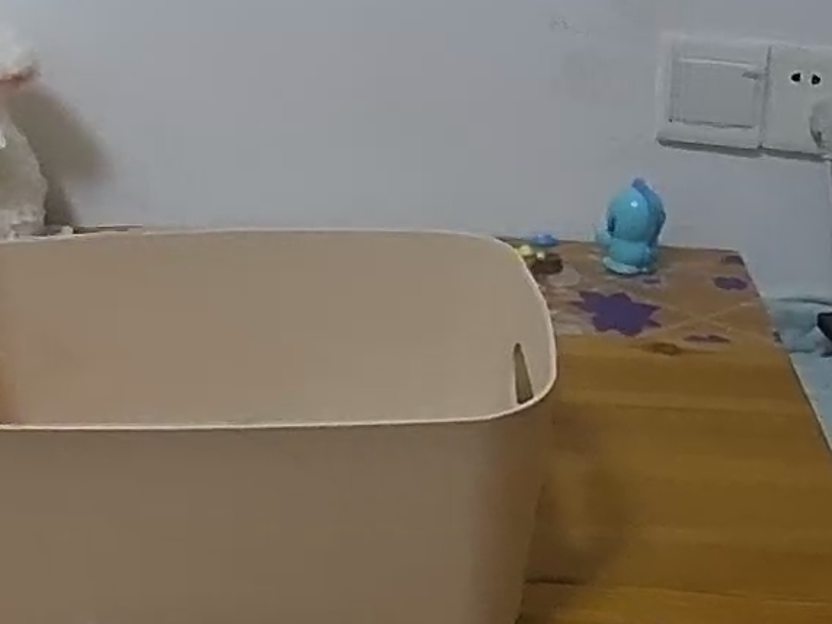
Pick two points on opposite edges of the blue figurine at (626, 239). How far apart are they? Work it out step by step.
Actual size ≈ 7.6 cm
Endpoints: (618, 274), (642, 178)
Size in pixels = sqrt((642 - 618)^2 + (274 - 178)^2) = 99 px
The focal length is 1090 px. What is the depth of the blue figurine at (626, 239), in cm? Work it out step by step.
Depth = focal length * actual size / size in pixels = 1090 * 7.6 / 99 = 83.7 cm
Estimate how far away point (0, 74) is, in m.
0.78
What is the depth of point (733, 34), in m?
0.80
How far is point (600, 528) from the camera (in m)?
0.51
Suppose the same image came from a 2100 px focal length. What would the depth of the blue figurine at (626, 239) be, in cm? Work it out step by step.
Depth = focal length * actual size / size in pixels = 2100 * 7.6 / 99 = 161.2 cm
